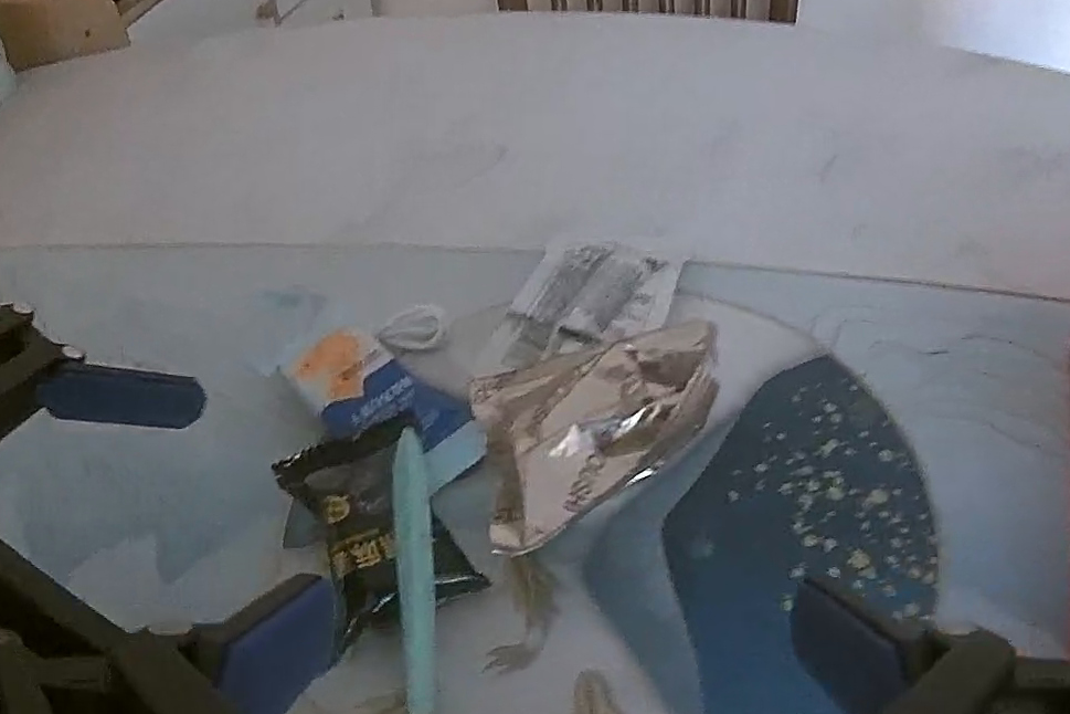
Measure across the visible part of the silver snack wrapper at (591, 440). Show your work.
Actual span ≈ 7.6 cm
Edges: (499, 466), (711, 408)
Span in the image = √((711 − 499)² + (466 − 408)²) = 220 px
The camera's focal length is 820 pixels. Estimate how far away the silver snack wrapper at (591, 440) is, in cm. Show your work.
Distance from the camera = focal length × actual span / span in the image = 820 × 7.6 / 220 = 28.3 cm
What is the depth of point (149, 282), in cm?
41.6
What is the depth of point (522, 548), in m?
0.26
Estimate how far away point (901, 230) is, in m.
0.40
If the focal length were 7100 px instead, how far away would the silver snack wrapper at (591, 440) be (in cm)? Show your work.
Distance from the camera = focal length × actual span / span in the image = 7100 × 7.6 / 220 = 245.3 cm
